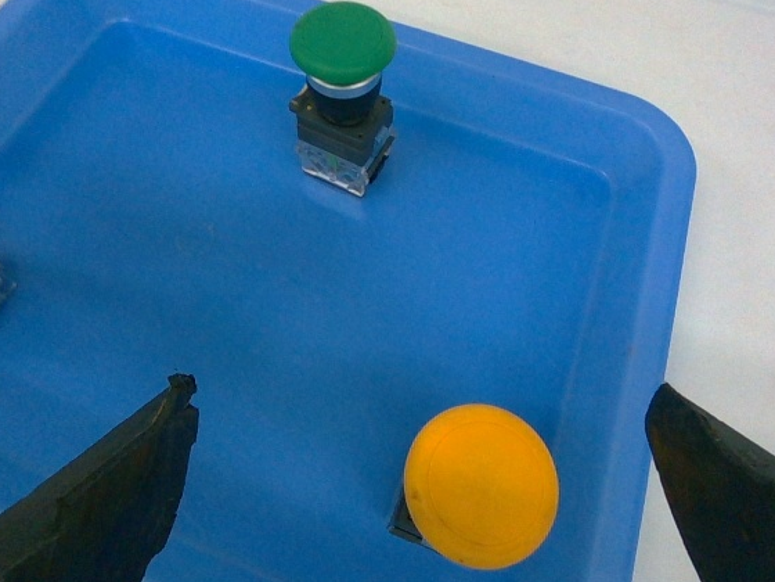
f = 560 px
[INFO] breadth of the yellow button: 4.1 centimeters
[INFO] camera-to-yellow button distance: 14.0 centimeters
